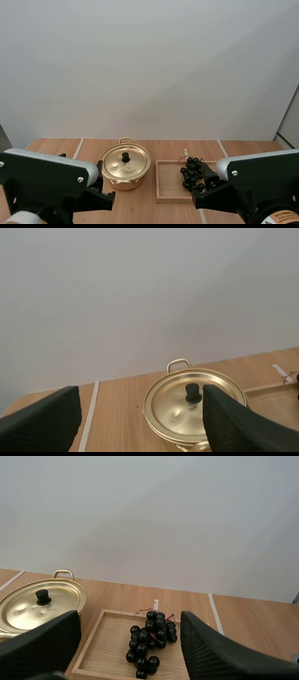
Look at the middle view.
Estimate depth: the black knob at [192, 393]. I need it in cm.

About 34.1 cm

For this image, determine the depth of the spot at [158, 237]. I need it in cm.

About 42.6 cm

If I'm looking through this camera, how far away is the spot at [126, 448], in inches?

About 15.1 in

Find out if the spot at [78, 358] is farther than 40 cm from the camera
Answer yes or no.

Yes

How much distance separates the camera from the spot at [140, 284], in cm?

About 46.6 cm

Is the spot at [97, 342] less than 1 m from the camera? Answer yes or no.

Yes

